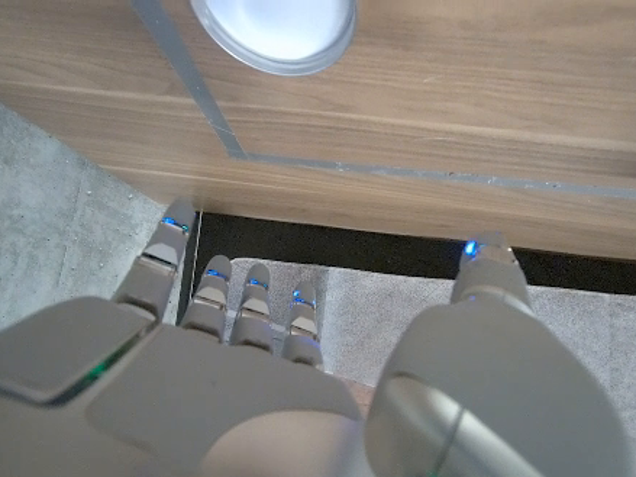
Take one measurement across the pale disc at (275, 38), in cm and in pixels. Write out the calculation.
Real span ≈ 7.9 cm
Edges: (212, 38), (351, 38)
Span in the image = 351 − 212 = 139 px
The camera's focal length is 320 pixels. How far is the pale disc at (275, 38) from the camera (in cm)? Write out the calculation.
Depth = focal length × real span ÷ span in the image = 320 × 7.9 ÷ 139 = 18.2 cm
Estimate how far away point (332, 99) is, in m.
0.24
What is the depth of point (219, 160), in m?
0.37
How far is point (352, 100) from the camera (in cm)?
23.9
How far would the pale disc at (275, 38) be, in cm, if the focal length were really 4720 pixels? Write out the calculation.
Depth = focal length × real span ÷ span in the image = 4720 × 7.9 ÷ 139 = 268.3 cm
